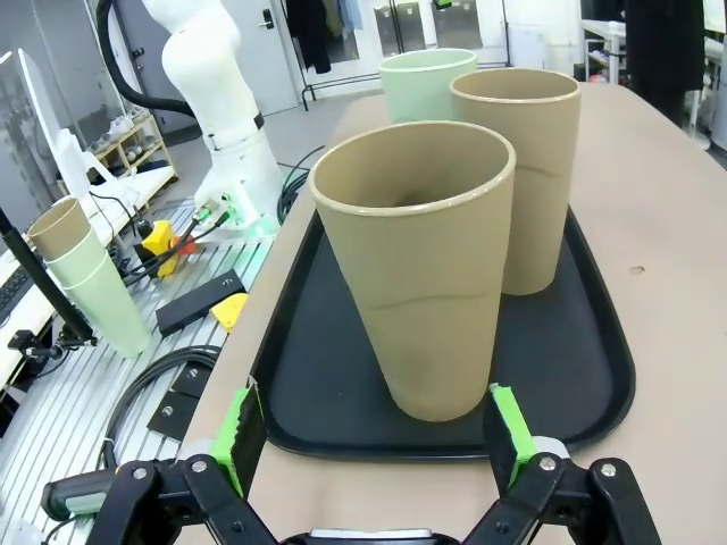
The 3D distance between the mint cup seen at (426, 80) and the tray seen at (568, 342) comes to 22.2 cm.
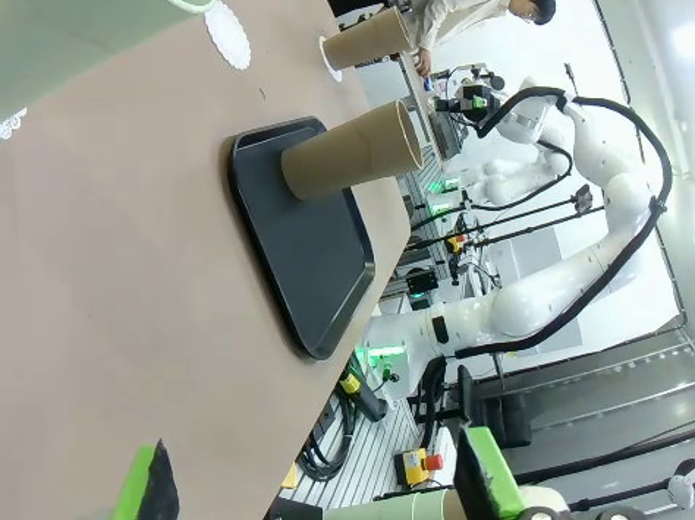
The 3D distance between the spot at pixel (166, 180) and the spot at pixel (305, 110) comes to 50.4 cm.
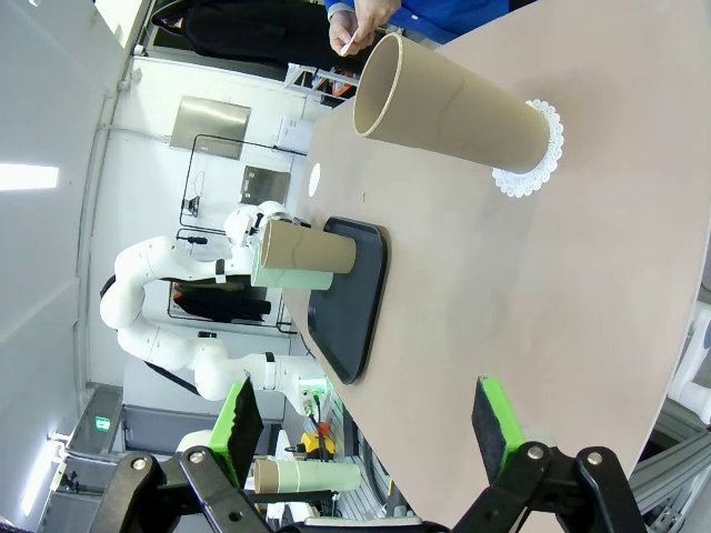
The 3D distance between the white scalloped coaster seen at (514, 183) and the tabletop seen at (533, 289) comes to 10.4 cm.
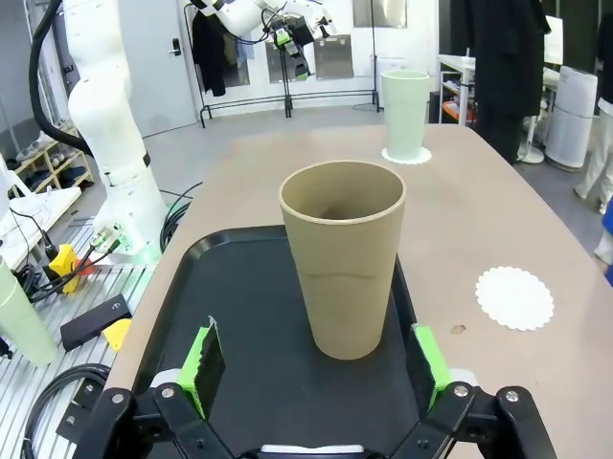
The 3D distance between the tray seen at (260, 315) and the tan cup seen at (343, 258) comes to 16.6 cm.
